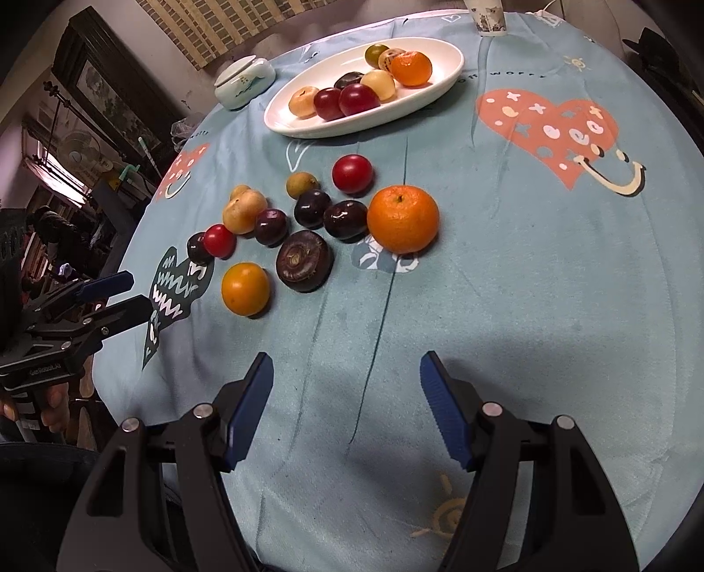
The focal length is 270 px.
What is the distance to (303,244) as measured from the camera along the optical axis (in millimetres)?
181

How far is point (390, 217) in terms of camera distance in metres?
0.147

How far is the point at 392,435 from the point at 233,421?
0.090 meters

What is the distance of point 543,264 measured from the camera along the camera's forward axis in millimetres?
129

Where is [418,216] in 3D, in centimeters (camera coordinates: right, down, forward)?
(3.8, -3.9, 14.3)

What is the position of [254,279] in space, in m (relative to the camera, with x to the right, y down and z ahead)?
(-0.065, -0.005, 0.178)

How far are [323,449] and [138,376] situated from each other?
0.252 metres

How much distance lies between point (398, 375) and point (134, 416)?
0.301m

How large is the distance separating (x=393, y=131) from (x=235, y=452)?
0.827ft

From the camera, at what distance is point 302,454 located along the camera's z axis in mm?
139

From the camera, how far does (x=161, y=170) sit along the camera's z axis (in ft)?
4.354

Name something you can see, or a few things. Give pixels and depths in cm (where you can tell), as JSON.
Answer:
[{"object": "orange-yellow fruit", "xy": [244, 288], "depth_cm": 17.4}, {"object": "dark brown fruit", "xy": [304, 261], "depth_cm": 17.7}, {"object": "mandarin", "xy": [403, 218], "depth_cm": 14.4}, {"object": "white oval plate", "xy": [445, 73]}, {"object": "paper cup", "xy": [487, 16]}, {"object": "lidded ceramic bowl", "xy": [244, 82], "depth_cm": 38.1}]

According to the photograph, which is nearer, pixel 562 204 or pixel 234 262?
pixel 562 204

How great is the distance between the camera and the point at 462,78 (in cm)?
21.9

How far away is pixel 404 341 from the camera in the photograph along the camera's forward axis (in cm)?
14.7

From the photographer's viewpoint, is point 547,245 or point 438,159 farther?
point 438,159

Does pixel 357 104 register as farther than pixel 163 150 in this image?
No

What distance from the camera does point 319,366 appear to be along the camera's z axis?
0.525 feet
